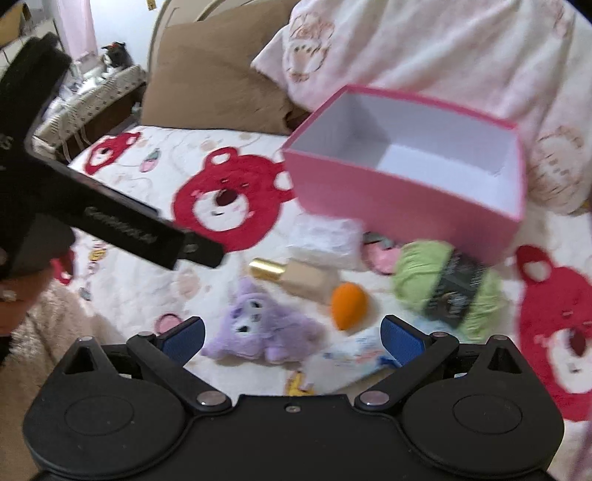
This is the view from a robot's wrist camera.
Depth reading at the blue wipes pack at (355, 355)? Somewhere near 0.24 m.
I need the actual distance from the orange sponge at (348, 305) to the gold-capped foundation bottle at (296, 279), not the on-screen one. The distance is about 0.07 m.
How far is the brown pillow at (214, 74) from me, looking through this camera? About 0.52 m from the camera.
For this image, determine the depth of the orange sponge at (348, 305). Looks like 0.27 m.
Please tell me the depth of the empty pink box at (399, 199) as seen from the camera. It's 0.28 m away.
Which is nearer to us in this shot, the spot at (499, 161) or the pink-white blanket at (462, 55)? The pink-white blanket at (462, 55) is in front.
